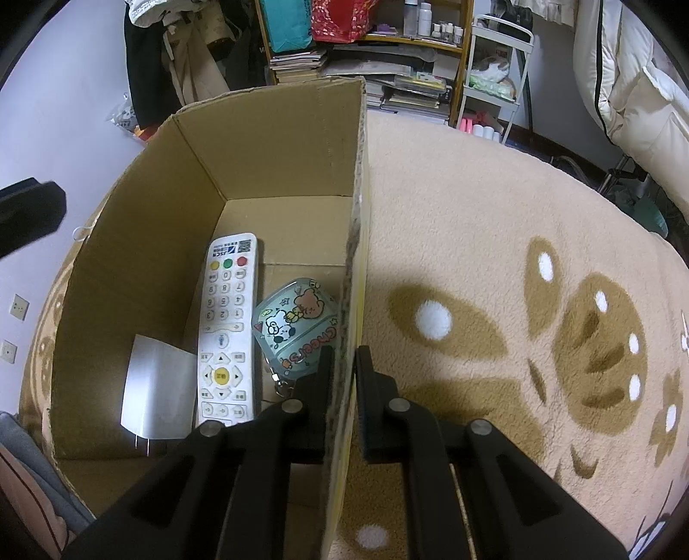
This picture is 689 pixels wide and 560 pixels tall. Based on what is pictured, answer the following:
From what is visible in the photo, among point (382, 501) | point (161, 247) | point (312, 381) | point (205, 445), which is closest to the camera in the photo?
point (205, 445)

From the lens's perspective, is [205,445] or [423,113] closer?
[205,445]

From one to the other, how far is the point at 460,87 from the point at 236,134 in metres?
0.863

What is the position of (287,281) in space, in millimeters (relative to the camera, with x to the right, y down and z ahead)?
(-42, -3, 194)

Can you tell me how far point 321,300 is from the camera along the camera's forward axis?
15.9cm

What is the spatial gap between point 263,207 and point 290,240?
0.158 feet

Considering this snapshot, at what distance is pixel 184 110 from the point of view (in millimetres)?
136

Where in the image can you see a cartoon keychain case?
[297, 328]

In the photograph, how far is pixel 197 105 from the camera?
5.34 inches

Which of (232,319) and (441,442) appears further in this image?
(232,319)

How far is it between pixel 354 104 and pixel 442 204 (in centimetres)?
12.7

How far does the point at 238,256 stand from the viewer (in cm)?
18.3

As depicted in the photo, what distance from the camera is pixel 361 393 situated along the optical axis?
8.5 centimetres

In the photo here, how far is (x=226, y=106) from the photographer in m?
0.138

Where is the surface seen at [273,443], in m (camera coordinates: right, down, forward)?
(-0.019, 0.043, 0.062)

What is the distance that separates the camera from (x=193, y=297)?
19.7 centimetres

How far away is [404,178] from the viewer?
0.787 ft

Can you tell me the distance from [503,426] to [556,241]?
184 mm
